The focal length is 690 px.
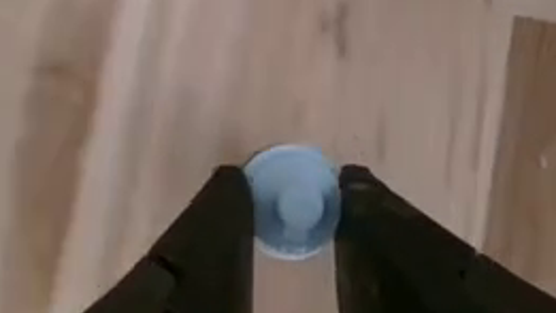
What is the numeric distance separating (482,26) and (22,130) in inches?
4.13

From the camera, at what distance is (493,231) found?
5.97 inches

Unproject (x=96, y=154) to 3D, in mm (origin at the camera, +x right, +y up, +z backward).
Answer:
(-40, 1, -151)

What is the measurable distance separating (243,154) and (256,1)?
0.035 meters

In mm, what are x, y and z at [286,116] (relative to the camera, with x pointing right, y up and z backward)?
(2, 9, -152)

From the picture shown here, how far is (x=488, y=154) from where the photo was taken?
0.500 feet

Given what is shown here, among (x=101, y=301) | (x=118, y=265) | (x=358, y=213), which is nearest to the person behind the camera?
(x=101, y=301)

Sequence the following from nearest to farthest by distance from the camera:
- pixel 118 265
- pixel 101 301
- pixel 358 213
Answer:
pixel 101 301, pixel 358 213, pixel 118 265

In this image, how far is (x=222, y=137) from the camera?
0.151 m

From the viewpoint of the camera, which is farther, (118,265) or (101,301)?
(118,265)

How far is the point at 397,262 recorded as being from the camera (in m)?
0.075

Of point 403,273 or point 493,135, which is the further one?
point 493,135

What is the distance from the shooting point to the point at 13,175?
0.493 ft

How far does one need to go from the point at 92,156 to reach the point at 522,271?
95 mm

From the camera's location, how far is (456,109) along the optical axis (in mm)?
153

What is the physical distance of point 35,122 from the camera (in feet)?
0.495

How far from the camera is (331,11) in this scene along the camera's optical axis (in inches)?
6.02

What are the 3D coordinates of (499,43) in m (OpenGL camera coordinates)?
(0.049, 0.025, -0.153)

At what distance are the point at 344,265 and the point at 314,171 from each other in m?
0.021

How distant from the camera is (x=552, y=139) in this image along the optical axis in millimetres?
153
